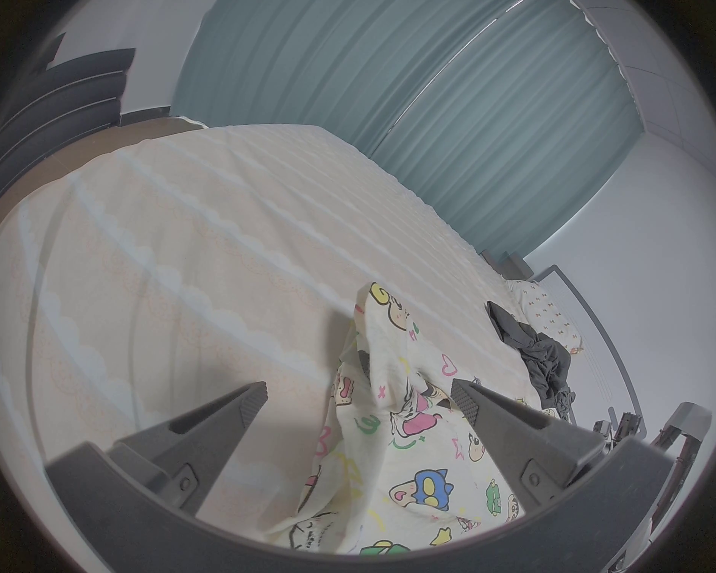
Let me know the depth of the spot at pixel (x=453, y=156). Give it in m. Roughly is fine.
1.10
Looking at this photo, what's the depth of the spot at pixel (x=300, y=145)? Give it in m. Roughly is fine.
0.46
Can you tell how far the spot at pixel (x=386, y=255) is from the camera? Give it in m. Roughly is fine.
0.32
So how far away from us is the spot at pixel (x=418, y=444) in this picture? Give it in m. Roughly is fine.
0.12
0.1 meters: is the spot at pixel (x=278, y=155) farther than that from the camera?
Yep
